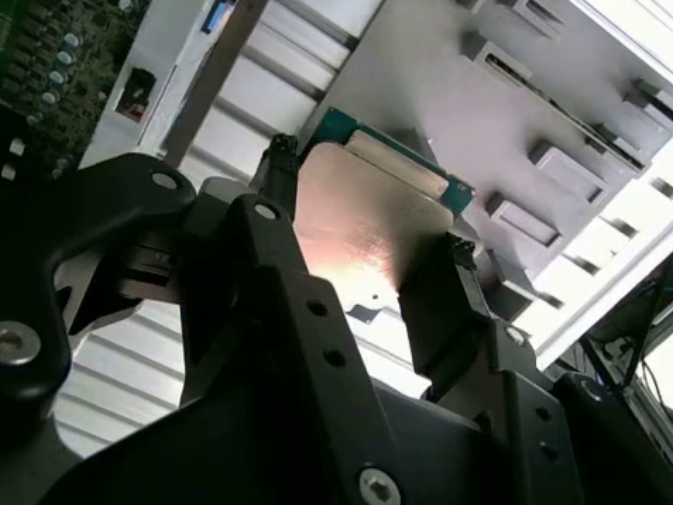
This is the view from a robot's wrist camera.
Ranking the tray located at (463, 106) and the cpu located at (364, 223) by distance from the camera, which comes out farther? the tray
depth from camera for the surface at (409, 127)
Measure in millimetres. 383 millimetres
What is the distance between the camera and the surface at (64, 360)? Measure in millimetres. 65 millimetres
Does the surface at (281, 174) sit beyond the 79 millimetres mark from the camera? yes
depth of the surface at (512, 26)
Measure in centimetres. 35 centimetres
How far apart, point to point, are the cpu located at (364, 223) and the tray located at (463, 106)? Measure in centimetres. 26 centimetres
